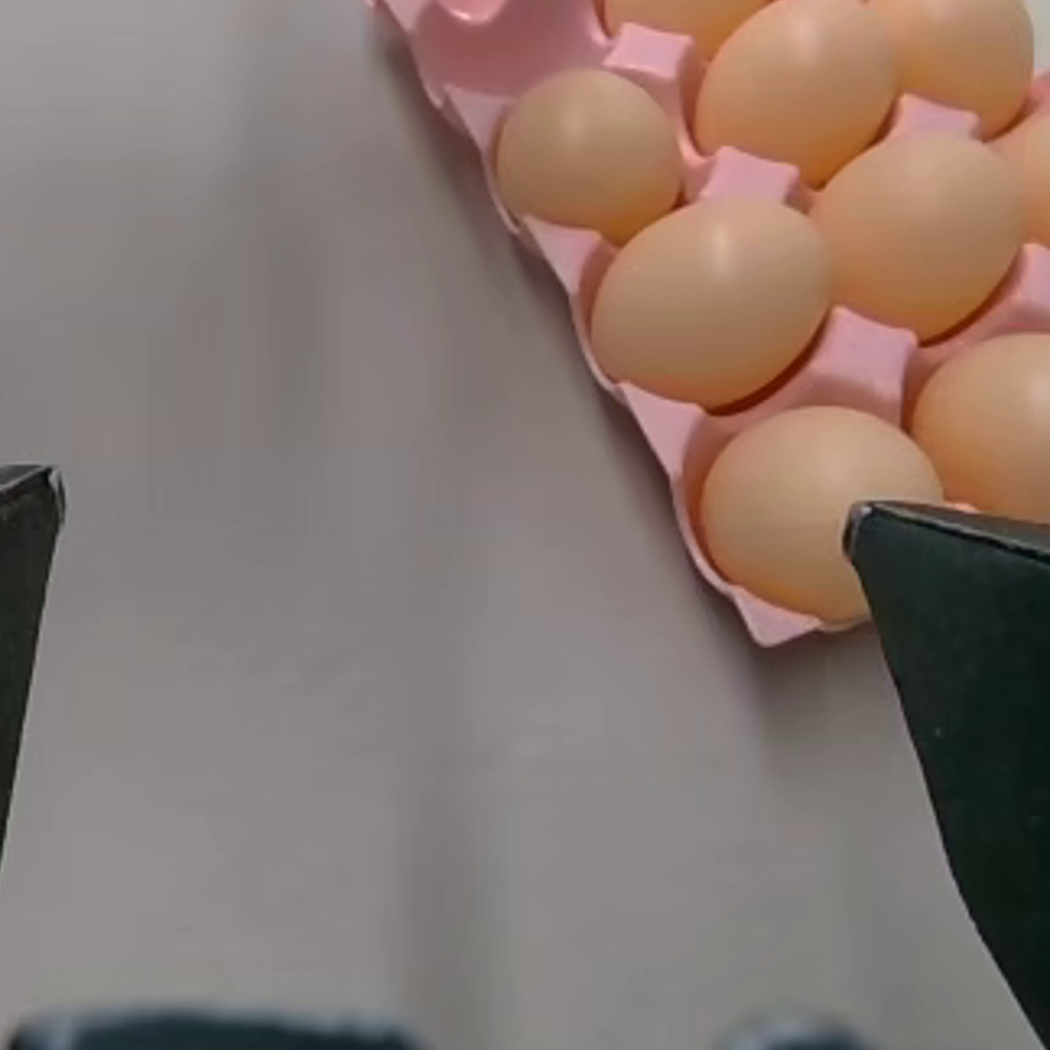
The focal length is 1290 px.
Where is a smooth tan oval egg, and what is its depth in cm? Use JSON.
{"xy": [921, 222], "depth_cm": 24.7}
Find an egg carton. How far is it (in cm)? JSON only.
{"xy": [495, 11], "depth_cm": 32.2}
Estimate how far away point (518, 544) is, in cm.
26.6
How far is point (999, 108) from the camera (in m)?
0.283
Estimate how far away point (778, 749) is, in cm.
23.8
